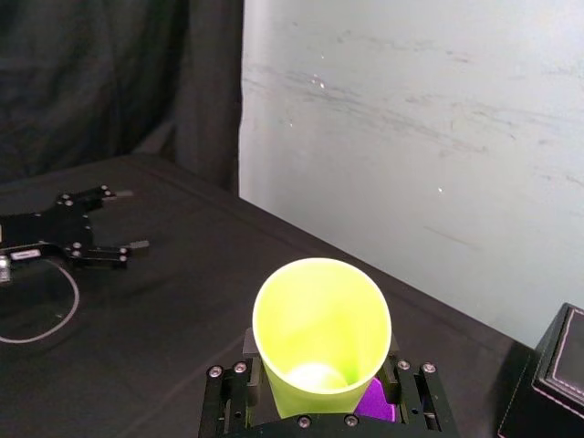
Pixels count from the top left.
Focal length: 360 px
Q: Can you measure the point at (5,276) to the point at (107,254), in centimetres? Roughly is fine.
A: 8
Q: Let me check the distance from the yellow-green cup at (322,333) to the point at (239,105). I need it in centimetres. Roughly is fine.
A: 79
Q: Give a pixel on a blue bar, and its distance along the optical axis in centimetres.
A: Can't see any blue bar.
